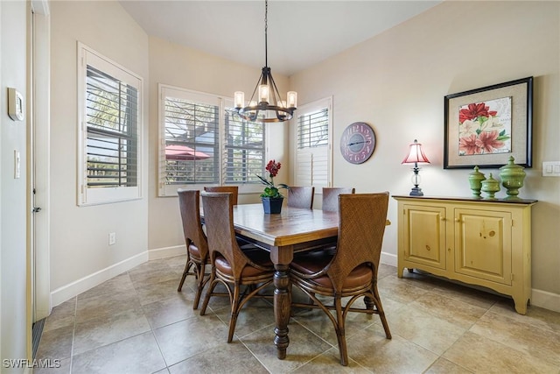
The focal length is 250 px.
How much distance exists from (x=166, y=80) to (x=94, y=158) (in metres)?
1.54

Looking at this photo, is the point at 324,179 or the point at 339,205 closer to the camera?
the point at 339,205

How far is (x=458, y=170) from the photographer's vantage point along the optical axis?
8.70 ft

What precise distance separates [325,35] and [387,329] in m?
3.42

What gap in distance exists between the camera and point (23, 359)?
121cm

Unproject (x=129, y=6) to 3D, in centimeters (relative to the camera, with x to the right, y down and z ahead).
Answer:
(-169, -202, 284)

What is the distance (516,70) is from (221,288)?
3441 mm

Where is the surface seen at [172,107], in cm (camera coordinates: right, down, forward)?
(-150, -111, 354)

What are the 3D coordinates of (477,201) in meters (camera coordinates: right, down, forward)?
(1.74, 0.13, 2.23)

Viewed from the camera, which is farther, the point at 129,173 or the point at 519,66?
the point at 129,173

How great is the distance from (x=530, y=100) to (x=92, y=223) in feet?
13.8

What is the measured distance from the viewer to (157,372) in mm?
1410

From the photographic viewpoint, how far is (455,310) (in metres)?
2.10

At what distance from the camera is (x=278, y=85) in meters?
4.62

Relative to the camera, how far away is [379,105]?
334 centimetres

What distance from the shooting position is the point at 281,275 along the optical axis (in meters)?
1.56

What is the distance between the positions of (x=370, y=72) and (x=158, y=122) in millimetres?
2943

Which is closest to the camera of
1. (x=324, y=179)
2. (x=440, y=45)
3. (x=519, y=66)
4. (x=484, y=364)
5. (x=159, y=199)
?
(x=484, y=364)

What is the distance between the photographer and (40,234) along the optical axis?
6.71 feet

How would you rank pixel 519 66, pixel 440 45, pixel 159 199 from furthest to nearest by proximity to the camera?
1. pixel 159 199
2. pixel 440 45
3. pixel 519 66

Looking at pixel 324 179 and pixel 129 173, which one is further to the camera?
pixel 324 179

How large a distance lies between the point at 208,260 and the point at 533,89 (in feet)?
10.4

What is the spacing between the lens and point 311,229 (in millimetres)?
1688
